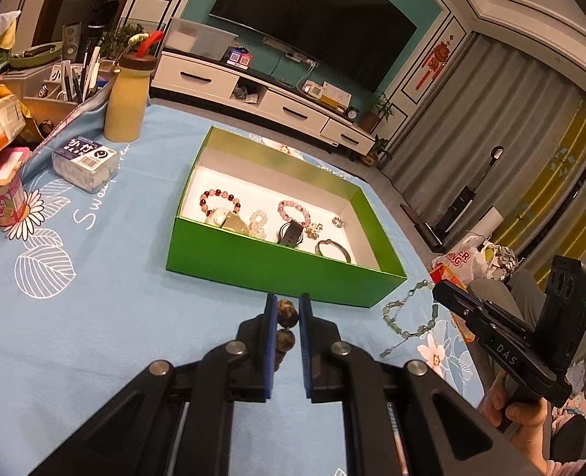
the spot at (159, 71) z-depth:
1.24 m.
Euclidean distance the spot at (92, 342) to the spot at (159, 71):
1.82 m.
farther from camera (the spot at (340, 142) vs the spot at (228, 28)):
The spot at (340, 142).
